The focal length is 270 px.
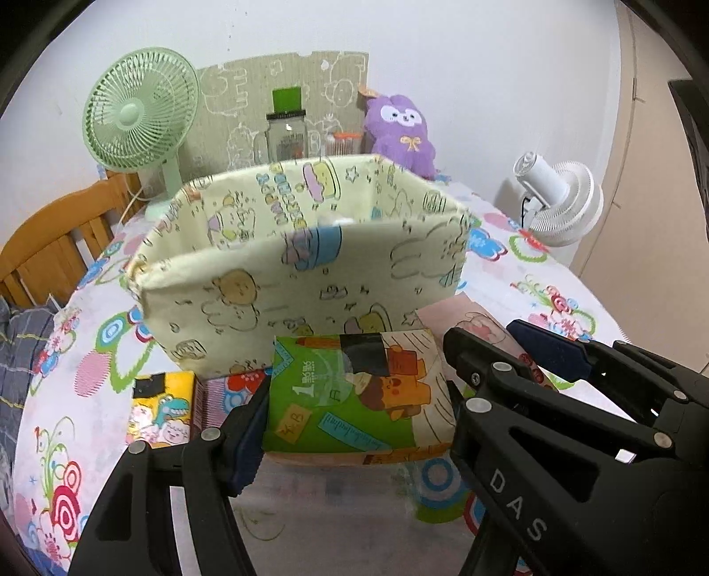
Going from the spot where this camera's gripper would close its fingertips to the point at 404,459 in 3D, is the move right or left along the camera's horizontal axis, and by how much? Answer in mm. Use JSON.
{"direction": "right", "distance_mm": 18}

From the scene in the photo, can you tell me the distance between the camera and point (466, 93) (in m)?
0.497

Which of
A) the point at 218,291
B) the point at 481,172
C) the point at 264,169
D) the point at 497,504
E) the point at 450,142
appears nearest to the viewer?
the point at 497,504

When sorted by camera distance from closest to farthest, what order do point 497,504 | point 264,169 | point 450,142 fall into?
point 497,504, point 264,169, point 450,142

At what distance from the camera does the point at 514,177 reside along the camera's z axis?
0.704 metres

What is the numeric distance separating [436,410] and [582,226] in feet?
2.403

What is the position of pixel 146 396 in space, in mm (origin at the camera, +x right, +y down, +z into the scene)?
(-136, 56, 130)

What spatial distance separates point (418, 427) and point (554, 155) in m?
1.062

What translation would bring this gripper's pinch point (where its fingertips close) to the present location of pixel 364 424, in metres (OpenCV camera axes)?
(0.002, 0.005, -0.042)

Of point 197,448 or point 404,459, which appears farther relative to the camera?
point 404,459

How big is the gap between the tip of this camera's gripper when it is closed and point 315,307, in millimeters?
46

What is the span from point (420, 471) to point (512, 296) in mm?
192

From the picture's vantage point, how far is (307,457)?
0.085 meters

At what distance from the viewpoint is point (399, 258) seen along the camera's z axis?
144mm

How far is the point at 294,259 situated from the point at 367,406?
7.1 centimetres

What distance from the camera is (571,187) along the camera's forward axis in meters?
0.521

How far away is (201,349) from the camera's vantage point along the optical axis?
0.141 m

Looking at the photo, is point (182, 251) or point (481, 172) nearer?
point (182, 251)

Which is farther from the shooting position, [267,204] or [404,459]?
[267,204]

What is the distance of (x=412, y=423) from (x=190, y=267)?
112mm

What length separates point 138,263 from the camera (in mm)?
102

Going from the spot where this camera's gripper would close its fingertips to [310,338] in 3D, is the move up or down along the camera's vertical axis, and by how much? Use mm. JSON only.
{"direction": "up", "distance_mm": 23}

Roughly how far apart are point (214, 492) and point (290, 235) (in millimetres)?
102

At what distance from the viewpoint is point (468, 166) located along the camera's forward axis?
0.657 m

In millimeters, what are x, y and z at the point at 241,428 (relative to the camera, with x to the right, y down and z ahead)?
(-37, 38, 75)

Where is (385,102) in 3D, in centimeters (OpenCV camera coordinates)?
(6.1, -44.5, 45.9)

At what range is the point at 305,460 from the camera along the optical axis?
0.284 ft
